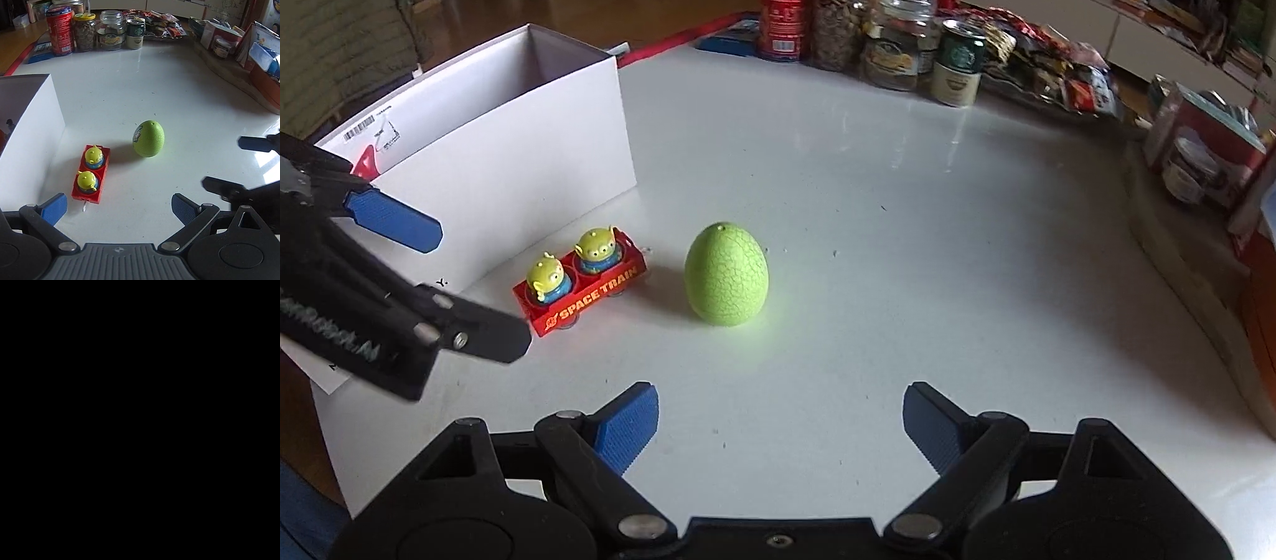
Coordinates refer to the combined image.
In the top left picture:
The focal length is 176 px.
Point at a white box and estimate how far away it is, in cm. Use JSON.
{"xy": [25, 133], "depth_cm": 18.1}
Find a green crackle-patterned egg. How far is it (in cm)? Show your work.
Location: (146, 139)
Opposite edges: (132, 138), (164, 138)
Size in the image = 164 - 132 = 32 px
Real size: about 4.7 cm
Depth = focal length * real size / size in the image = 176 * 4.7 / 32 = 25.9 cm
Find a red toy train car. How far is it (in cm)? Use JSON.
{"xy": [91, 175], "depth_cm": 22.4}
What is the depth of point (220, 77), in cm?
43.9
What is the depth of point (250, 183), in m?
0.268
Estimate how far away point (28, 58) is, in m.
0.462
